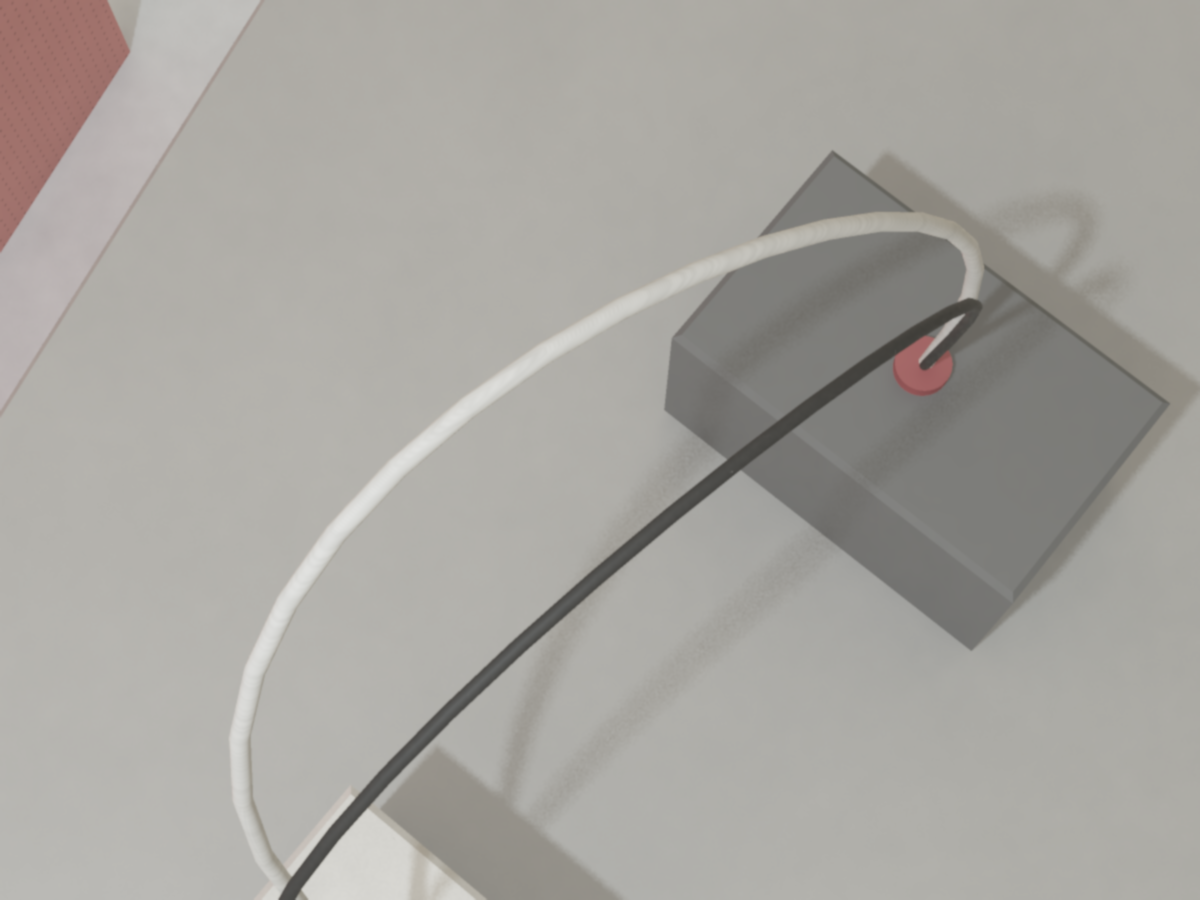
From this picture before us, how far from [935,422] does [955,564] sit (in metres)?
0.04

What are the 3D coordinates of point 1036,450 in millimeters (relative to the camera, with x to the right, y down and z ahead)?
(123, 0, 660)

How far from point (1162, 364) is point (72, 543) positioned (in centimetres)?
34.9

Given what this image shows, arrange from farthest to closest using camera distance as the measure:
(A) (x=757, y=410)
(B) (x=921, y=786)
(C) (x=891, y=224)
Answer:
(B) (x=921, y=786)
(A) (x=757, y=410)
(C) (x=891, y=224)

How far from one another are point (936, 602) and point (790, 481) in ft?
0.19

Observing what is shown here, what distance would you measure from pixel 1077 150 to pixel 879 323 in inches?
5.46

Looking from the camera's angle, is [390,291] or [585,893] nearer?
[585,893]

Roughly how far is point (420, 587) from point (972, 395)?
18.3 centimetres

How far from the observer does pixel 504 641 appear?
2.378 feet

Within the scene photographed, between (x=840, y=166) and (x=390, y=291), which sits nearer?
(x=840, y=166)

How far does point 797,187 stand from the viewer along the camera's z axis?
0.76 m

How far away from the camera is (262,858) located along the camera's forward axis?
51.6 centimetres

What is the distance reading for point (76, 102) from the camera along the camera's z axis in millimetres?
1577

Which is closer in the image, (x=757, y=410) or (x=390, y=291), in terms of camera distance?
(x=757, y=410)

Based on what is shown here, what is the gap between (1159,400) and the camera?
0.66 m

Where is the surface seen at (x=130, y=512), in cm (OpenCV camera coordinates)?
(-14.7, 2.0, 73.5)

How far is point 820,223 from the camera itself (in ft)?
1.59

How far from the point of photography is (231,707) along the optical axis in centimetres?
71.9

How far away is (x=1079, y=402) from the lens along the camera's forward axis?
2.179 ft

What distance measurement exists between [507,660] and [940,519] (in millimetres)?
259

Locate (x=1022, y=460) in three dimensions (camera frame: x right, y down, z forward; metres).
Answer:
(0.119, 0.003, 0.660)

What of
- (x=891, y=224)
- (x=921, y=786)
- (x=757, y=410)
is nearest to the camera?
(x=891, y=224)

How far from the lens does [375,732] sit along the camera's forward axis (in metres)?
0.72
